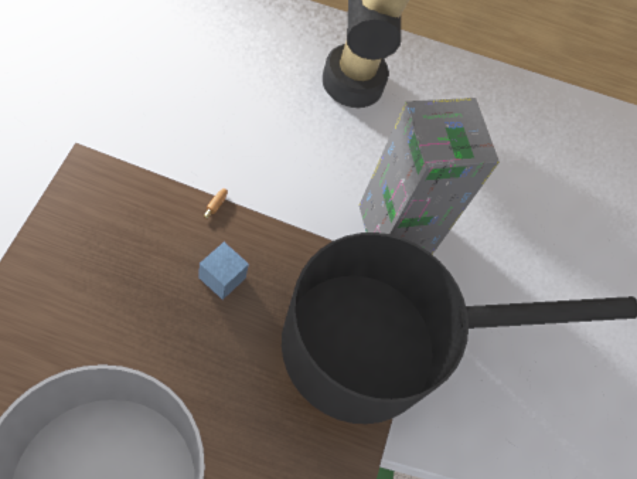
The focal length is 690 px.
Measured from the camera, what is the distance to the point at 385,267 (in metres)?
0.732

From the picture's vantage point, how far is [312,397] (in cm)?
66.7

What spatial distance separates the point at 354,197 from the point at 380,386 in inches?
8.96

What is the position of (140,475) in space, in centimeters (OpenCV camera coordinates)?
(-16.2, 21.5, 62.2)

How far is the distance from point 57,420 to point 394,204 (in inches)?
14.97

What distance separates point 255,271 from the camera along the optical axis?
0.742m

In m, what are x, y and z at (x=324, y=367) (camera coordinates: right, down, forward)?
(0.007, 0.131, 0.701)

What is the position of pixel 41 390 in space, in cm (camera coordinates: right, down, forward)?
(-22.7, 12.4, 56.4)

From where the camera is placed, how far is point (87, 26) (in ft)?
2.810

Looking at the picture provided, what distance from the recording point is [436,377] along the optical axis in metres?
0.674

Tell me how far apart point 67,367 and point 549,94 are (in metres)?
0.704

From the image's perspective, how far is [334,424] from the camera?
0.679 meters

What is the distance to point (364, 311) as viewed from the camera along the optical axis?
738mm

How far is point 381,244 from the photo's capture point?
69.4cm

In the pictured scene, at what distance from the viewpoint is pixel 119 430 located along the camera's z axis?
0.637m
